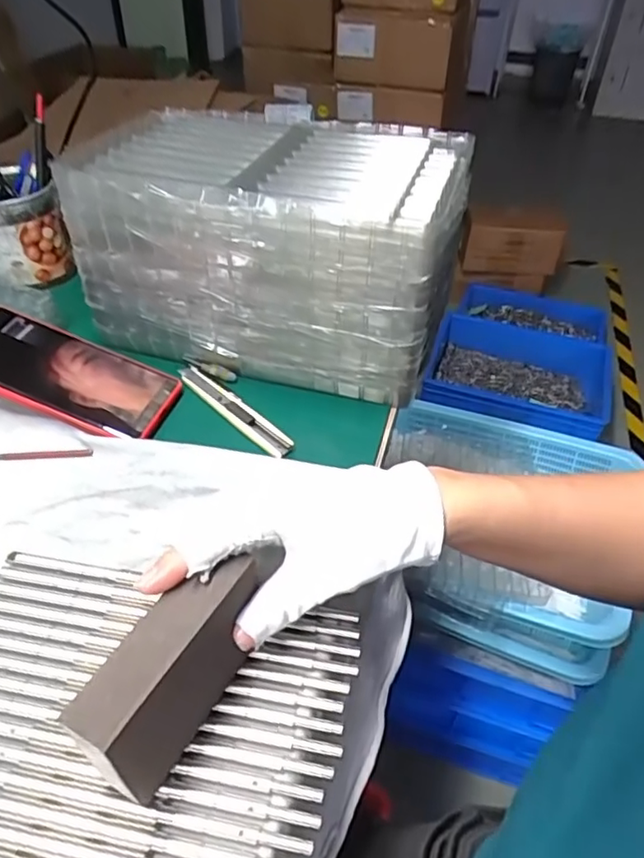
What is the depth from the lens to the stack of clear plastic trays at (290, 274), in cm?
49.6
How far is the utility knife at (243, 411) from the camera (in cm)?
46.5
